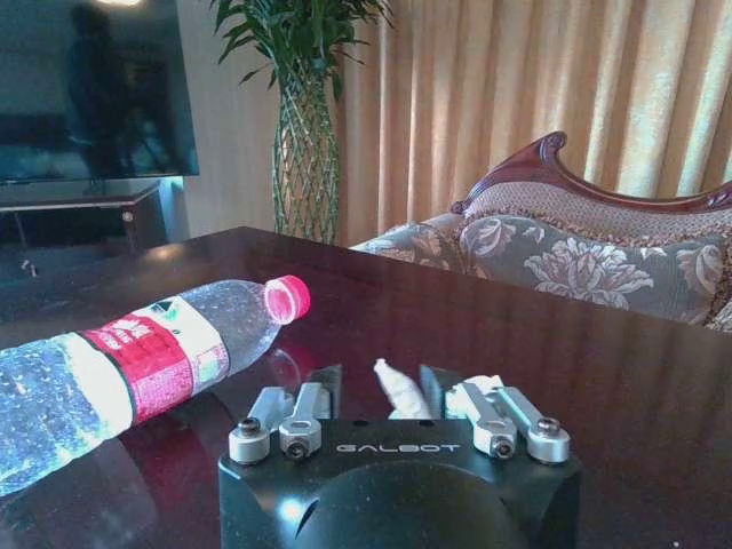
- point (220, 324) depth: 0.253 m
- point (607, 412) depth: 0.242 m
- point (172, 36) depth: 1.984 m
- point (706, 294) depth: 1.094 m
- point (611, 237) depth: 1.246 m
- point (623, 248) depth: 1.201 m
